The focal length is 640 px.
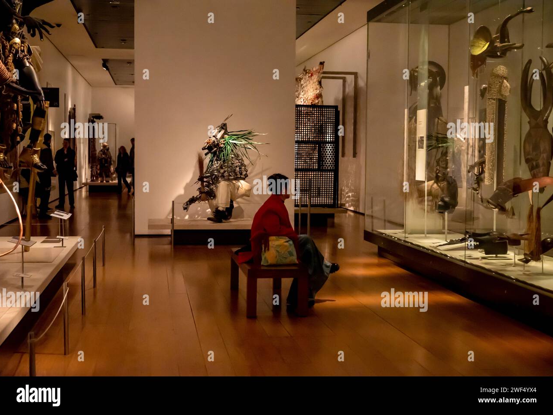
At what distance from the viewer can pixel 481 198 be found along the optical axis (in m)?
6.75

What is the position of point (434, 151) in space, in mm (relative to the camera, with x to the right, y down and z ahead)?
(1980, -703, 8055)

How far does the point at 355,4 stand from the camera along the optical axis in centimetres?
1355

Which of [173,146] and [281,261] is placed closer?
[281,261]

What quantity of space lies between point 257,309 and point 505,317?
92.1 inches

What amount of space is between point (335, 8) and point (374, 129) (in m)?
4.69

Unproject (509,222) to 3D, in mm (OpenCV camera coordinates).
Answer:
(2268, 148, 6238)

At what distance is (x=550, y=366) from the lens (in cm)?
463

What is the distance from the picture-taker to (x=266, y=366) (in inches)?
178

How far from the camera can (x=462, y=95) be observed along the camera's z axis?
7.29 m

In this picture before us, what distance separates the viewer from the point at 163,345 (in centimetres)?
501

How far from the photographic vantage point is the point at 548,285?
5.35 meters

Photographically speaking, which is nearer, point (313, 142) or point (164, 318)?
point (164, 318)

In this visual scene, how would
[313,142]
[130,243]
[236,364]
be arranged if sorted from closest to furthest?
[236,364] < [130,243] < [313,142]

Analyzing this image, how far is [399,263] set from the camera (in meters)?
8.91

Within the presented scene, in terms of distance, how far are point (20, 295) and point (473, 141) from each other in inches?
187

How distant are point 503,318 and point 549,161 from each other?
4.93ft

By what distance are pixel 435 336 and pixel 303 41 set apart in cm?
1368

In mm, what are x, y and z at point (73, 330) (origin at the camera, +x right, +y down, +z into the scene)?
(-1710, 1035, 5406)

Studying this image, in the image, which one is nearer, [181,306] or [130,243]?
[181,306]

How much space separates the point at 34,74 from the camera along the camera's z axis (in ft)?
18.7

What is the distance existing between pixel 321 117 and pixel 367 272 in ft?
22.9

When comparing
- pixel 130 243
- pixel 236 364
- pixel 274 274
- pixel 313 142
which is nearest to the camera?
pixel 236 364
